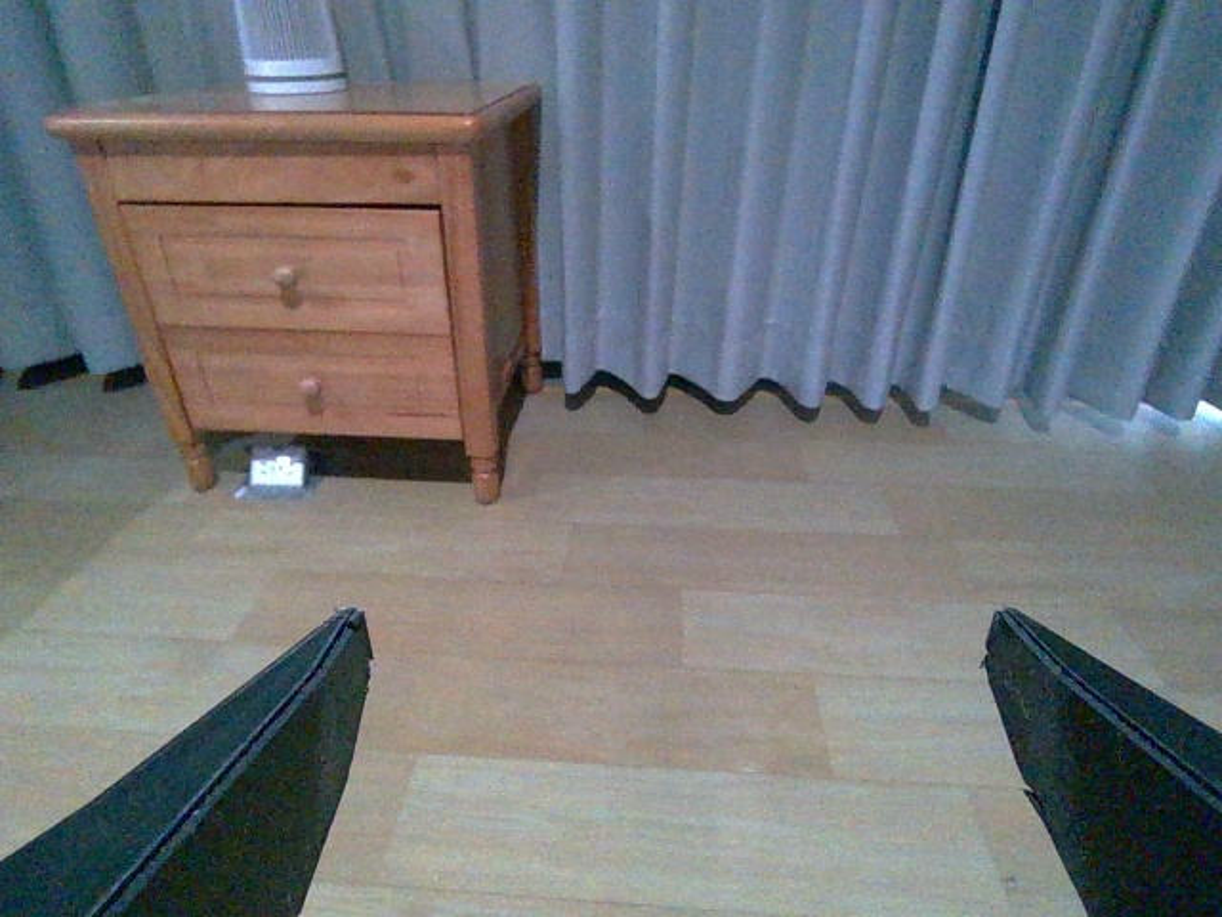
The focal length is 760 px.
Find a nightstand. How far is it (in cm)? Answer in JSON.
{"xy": [319, 253], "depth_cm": 86.0}
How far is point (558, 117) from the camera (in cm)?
106.7
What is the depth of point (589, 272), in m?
1.173
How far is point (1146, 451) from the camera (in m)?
1.195
